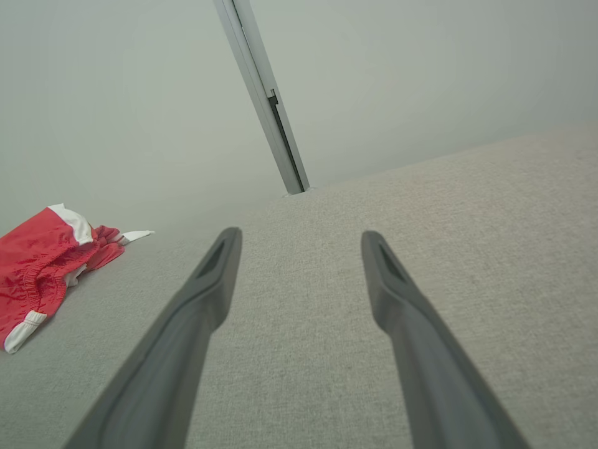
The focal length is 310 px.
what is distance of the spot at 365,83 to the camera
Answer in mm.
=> 653mm.
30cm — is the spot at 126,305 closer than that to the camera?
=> No.
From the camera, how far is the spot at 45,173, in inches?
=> 33.8in.
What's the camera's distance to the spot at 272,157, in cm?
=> 76.7cm.
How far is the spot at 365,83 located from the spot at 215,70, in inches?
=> 13.1in.
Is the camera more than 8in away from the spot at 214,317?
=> No.
